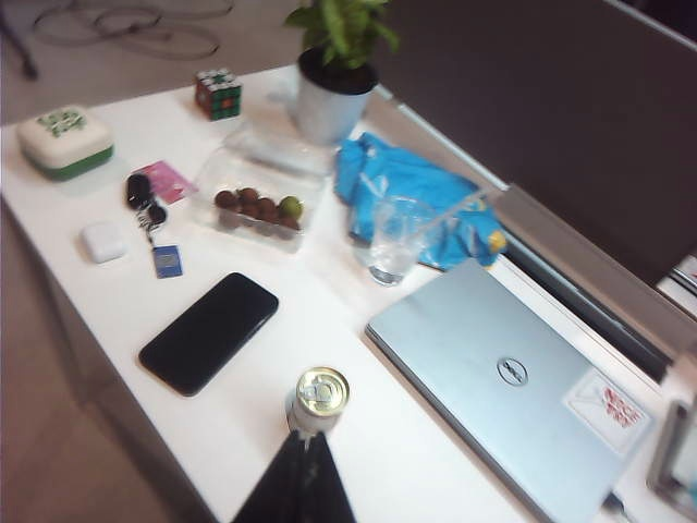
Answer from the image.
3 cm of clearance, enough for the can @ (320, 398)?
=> nope
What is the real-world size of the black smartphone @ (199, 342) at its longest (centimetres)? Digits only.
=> 16.2
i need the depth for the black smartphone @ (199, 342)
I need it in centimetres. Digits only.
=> 57.2
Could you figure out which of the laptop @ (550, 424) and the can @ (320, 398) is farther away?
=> laptop
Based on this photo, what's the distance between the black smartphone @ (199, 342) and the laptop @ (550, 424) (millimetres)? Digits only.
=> 424
